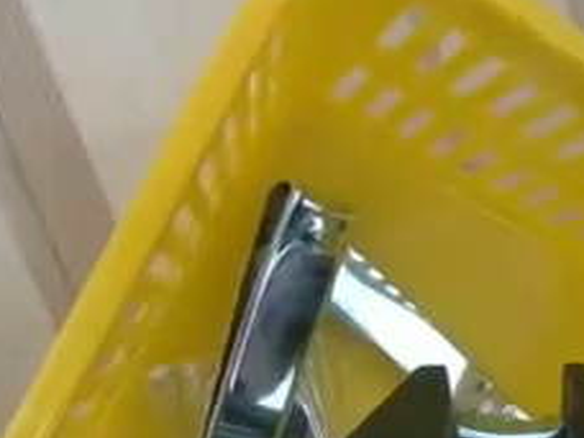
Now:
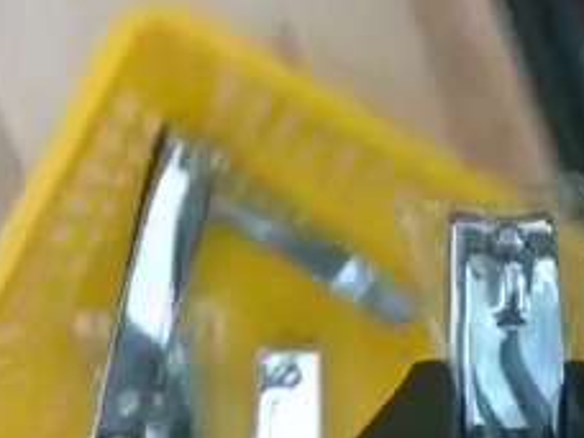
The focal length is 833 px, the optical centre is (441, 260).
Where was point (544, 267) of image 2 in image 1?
moved
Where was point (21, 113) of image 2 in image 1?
[88, 88]
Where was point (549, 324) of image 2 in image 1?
moved
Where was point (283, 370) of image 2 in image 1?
hidden
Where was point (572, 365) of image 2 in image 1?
on the gripper
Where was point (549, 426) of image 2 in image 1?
on the gripper
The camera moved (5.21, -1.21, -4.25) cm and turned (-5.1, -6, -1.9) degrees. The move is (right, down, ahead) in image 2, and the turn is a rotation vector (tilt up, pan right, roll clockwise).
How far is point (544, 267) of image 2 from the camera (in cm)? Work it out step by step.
Match in image 1: it moved, so can't triangulate
Depth ≈ 9.3 cm
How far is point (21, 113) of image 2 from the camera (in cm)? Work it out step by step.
Match in image 1: (88, 88)
Lens distortion: small
Without the rotation = (88, 88) rotated by (5.1, 6, 1.9) degrees = (187, 7)
Parallax in x = 187 - 21 = 166 px
Pixels from centre = 187 - 441 = -254 px
Depth = (focal length · move right - pixels from centre · move ahead) / parallax = (833 · 5.21 - (-254) · (-4.25)) / 166 = (4339.93 - 1079.5) / 166 = 3260.43 / 166 = 19.6 cm
